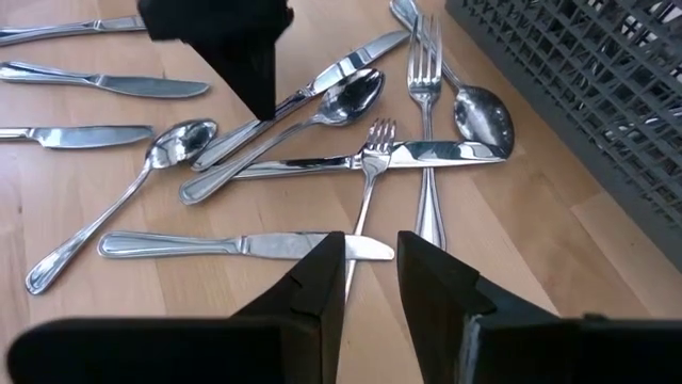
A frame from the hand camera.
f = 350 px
Once the picture is rotated 180 degrees, which would have the smaller top-origin y pixel value, the knife @ (245, 245) or the fork @ (373, 139)?
The knife
In image coordinates where y increases downward, which object has the bigger y value: the knife @ (245, 245) or the fork @ (373, 139)?
The knife
Would a rightward sideways sweep of the gripper, in the camera's view, be the direction that could clip the knife @ (245, 245)?
No
If you nudge a selection box from the fork @ (373, 139) to the knife @ (245, 245) on this image using arrow keys, do you press right or left?
Left
